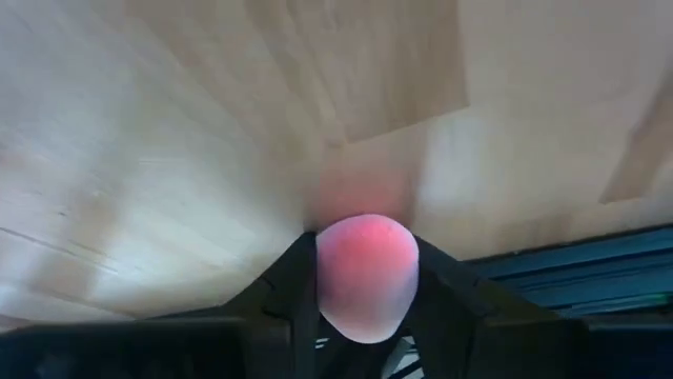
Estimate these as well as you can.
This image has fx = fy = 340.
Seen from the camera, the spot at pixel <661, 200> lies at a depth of 10.1 centimetres.
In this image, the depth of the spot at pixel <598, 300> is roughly 12.1 centimetres.
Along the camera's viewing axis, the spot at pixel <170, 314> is 18.0 centimetres out.
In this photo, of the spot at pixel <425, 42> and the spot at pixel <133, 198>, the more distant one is the spot at pixel <133, 198>.
